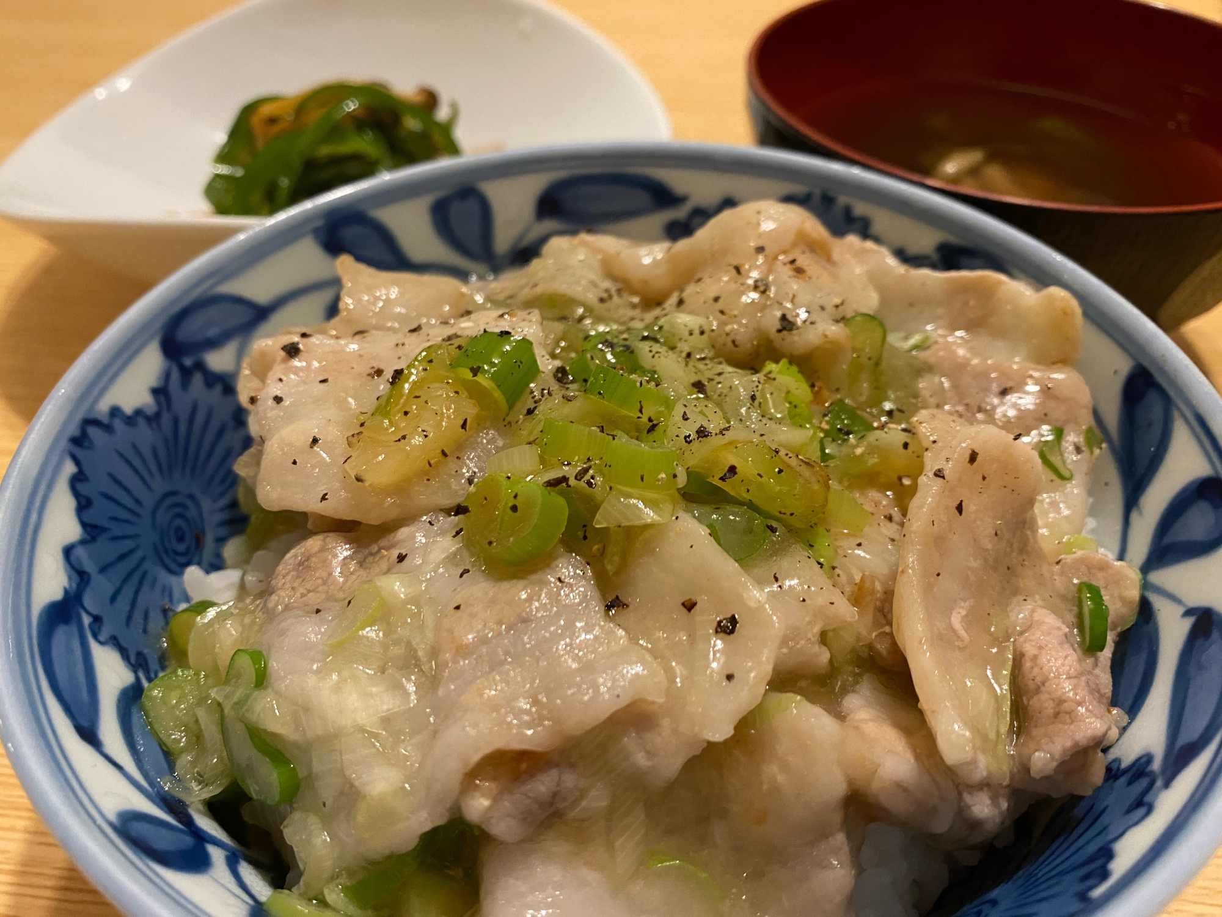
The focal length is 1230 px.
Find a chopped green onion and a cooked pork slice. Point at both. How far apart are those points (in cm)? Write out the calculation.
Chopped green onion: at (413, 423), depth ≈ 16.2 cm
Cooked pork slice: at (445, 693), depth ≈ 14.4 cm
Gap across the image ≈ 3.3 cm
Depth gap = 16.2 − 14.4 = 1.8 cm
Straight-line distance = √(gap across the image² + depth gap²) = √(3.3² + 1.8²) = 3.8 cm
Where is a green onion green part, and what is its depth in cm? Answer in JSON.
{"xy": [513, 518], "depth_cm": 14.9}
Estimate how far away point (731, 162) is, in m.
0.229
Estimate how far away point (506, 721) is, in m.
0.139
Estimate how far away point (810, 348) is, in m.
0.185
